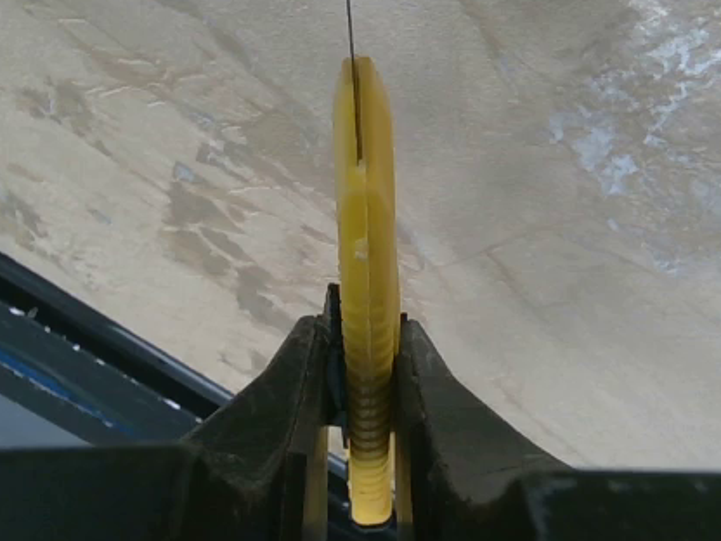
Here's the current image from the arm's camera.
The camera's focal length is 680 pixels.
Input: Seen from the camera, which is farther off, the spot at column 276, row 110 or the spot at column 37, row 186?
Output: the spot at column 37, row 186
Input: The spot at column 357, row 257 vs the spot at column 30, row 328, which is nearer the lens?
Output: the spot at column 357, row 257
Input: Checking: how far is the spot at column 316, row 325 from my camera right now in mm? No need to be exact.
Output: roughly 136 mm
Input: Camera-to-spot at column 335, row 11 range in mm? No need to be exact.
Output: roughly 159 mm
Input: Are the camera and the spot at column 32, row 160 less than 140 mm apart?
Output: no
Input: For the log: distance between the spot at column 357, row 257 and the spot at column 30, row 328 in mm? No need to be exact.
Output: roughly 296 mm
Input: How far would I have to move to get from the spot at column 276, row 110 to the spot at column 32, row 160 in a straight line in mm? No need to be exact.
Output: roughly 108 mm
